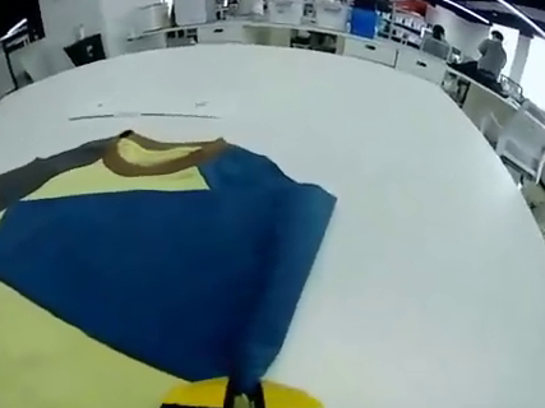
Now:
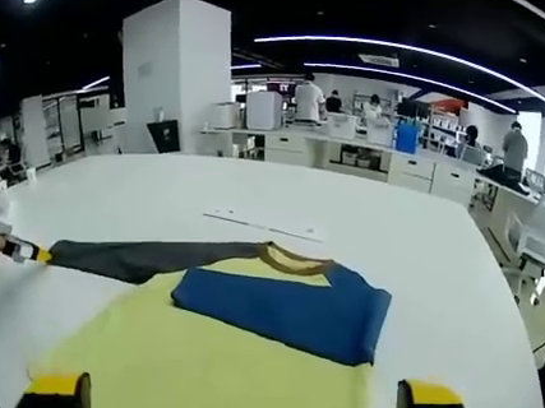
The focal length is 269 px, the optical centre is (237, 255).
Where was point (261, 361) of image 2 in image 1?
[45, 370]
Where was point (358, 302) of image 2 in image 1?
[258, 215]
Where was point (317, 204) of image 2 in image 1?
[227, 75]
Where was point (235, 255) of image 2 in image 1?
[72, 166]
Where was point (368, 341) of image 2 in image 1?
[259, 327]
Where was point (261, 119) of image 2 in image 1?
[191, 13]
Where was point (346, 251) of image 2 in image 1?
[255, 126]
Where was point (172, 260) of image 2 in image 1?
[7, 194]
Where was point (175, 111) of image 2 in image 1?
[97, 25]
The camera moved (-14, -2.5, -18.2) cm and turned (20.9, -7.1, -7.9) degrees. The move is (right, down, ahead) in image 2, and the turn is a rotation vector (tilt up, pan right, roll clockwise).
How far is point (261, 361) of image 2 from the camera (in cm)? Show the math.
In image 1: (45, 370)
Lens distortion: too large to triangulate
Estimated depth ≈ 28.7 cm
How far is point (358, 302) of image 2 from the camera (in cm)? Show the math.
In image 1: (258, 215)
Lens distortion: too large to triangulate
Estimated depth ≈ 35.4 cm
